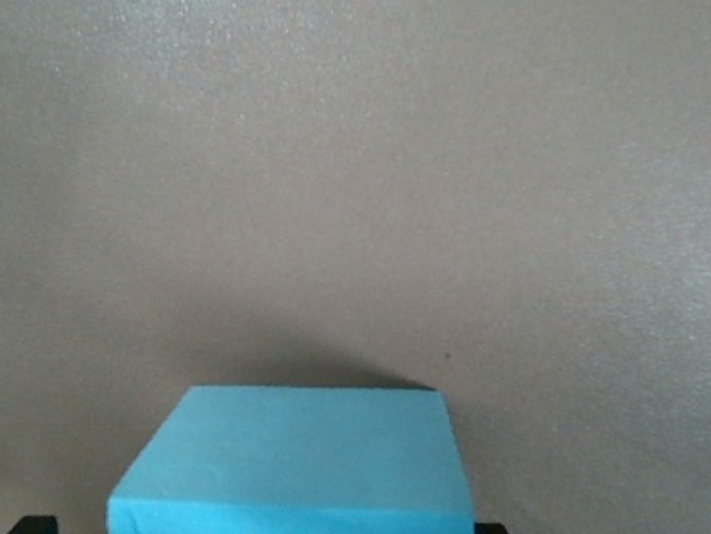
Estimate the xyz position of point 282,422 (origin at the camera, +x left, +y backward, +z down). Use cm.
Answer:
(1.6, -14.8, 3.3)

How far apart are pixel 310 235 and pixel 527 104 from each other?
57 millimetres

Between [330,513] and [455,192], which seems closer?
[330,513]

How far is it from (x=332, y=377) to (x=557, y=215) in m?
0.065

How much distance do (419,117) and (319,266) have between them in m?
0.041

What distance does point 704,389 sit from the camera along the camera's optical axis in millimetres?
169

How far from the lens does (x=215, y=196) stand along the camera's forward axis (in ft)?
0.541

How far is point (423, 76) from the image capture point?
0.525ft

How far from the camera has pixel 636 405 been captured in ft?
0.557

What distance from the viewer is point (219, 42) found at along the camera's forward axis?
160mm

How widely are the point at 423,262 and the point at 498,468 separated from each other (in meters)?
0.055

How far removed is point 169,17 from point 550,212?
9.9 centimetres

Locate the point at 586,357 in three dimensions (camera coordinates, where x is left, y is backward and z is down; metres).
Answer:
(-0.055, -0.168, 0.022)

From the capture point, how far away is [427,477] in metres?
0.124

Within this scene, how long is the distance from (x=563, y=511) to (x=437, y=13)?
123mm

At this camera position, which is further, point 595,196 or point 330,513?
point 595,196

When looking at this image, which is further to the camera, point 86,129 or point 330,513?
point 86,129

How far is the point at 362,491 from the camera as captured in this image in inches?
4.65

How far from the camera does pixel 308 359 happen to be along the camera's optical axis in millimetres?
170

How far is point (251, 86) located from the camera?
0.529ft

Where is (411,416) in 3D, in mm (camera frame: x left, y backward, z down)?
(-12, -153, 33)
